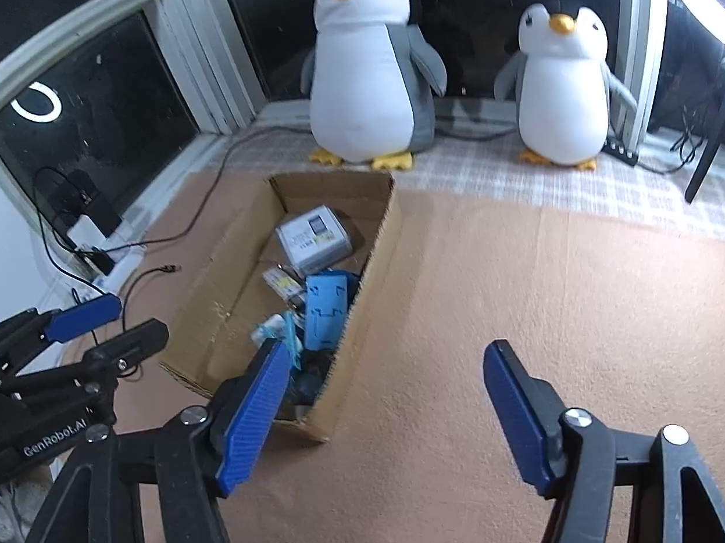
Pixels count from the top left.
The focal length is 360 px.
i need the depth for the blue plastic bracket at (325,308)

0.319m

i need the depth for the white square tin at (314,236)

0.378m

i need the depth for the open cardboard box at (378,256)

0.322m

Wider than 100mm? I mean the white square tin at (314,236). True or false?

False

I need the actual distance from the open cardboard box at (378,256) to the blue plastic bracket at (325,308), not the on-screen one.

0.067m

